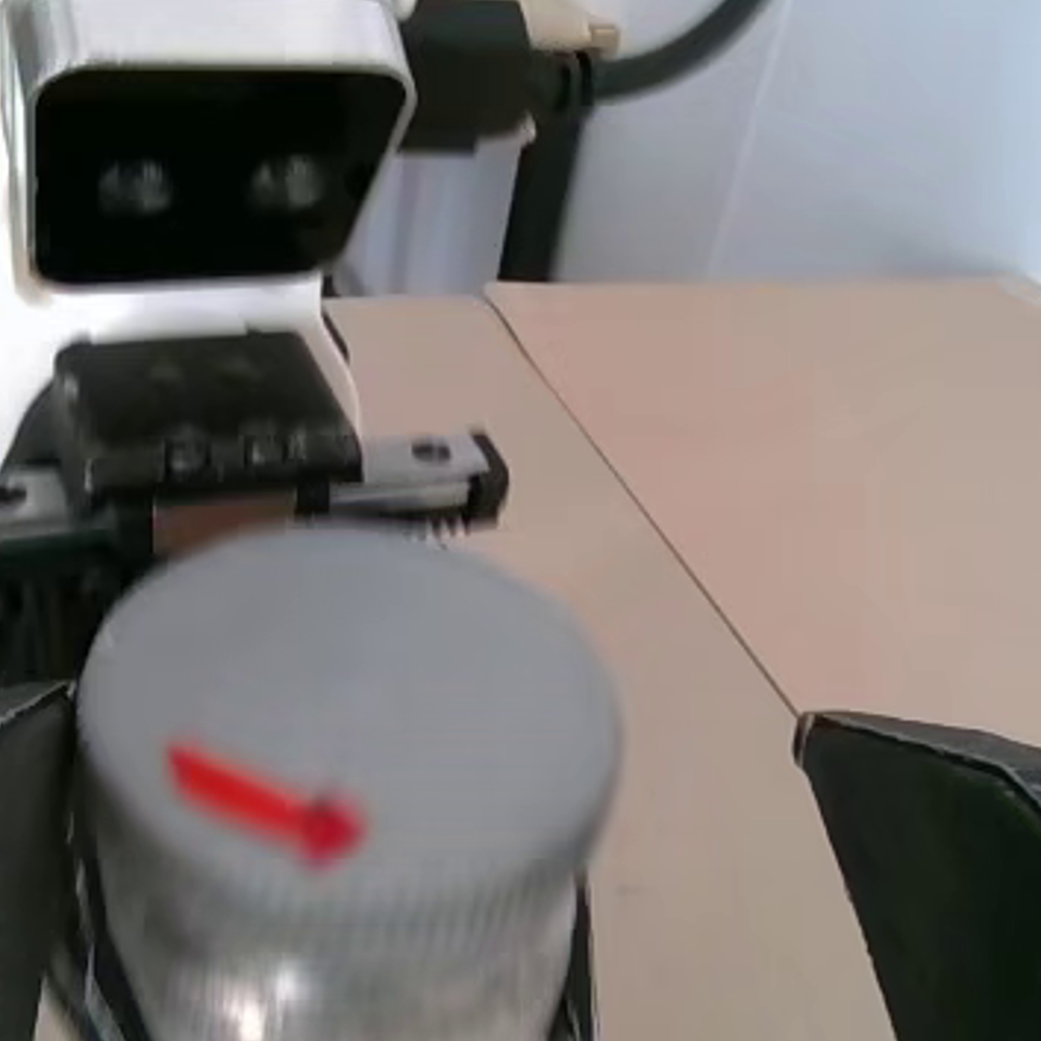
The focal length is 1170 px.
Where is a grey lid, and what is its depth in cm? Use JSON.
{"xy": [374, 669], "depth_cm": 10.1}
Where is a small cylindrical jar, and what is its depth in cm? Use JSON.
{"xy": [351, 739], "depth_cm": 9.4}
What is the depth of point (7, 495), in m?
0.144
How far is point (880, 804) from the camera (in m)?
0.091
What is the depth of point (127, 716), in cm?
9.6
